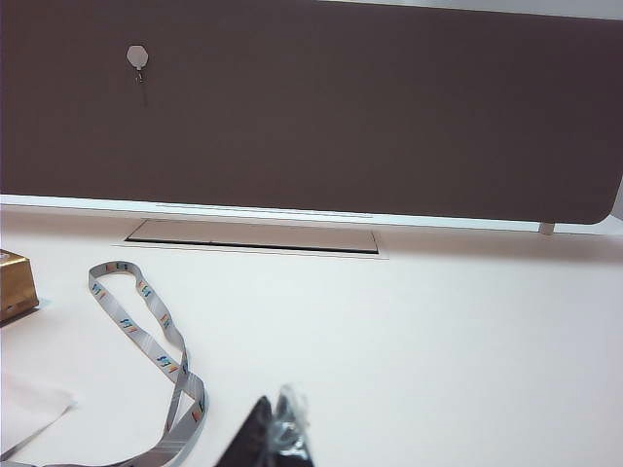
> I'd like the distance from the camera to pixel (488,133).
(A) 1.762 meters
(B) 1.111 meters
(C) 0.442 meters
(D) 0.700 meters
D
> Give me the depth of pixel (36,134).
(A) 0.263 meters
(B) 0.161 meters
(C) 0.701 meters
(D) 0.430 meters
C
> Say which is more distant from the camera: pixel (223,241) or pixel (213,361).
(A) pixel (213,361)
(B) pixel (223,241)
B
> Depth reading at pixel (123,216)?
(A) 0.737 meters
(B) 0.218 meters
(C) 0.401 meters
A
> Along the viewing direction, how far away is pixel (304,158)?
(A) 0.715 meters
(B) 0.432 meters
A
